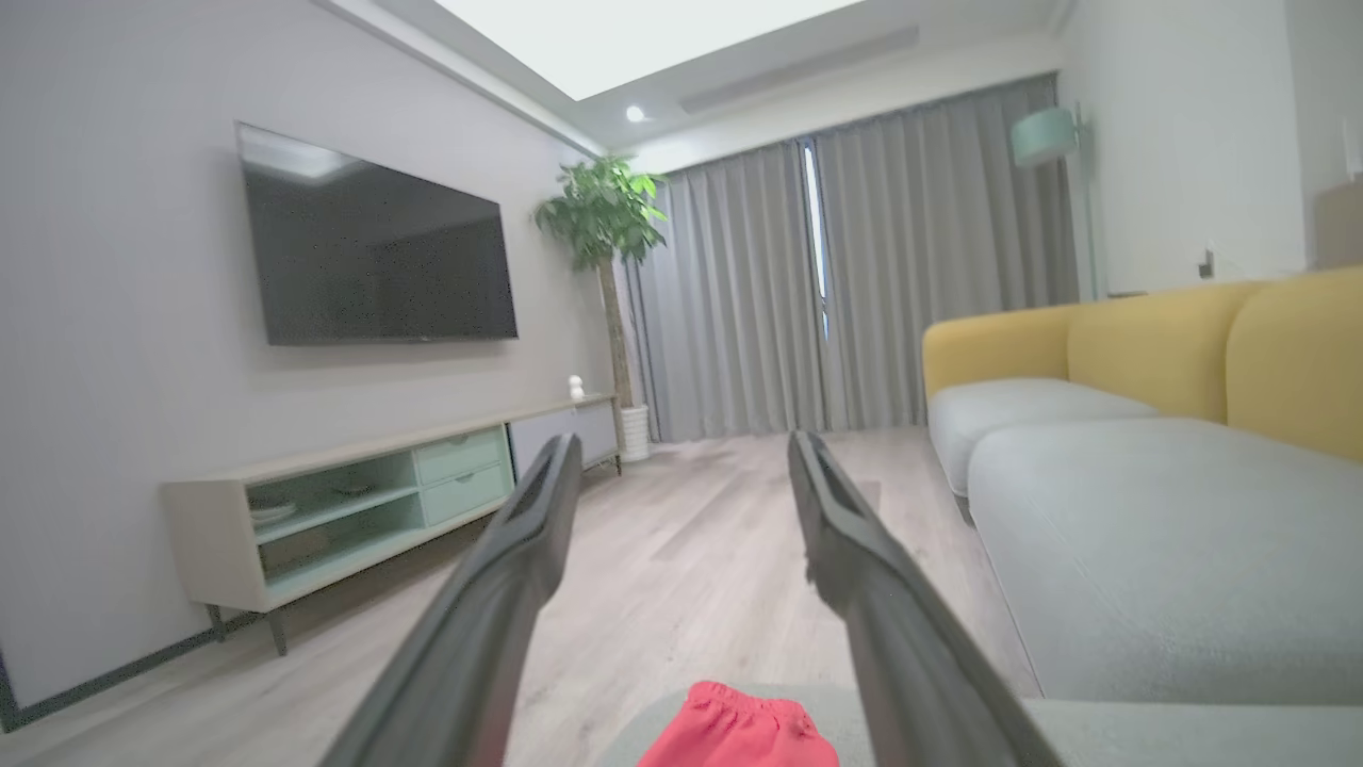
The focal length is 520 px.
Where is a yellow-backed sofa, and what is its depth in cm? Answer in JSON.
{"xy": [1171, 351], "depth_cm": 144.2}
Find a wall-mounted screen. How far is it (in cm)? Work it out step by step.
Pixel: (374, 251)
Endpoints: (376, 165), (382, 343)
Span in the image = √((382 − 376)² + (343 − 165)²) = 178 px
True span ≈ 71.6 cm
Distance from the camera = focal length × true span / span in the image = 520 × 71.6 / 178 = 209.2 cm
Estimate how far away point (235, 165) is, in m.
1.643
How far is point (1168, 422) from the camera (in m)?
1.170
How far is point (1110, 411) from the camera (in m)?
1.399
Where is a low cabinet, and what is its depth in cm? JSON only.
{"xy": [352, 502], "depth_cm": 167.3}
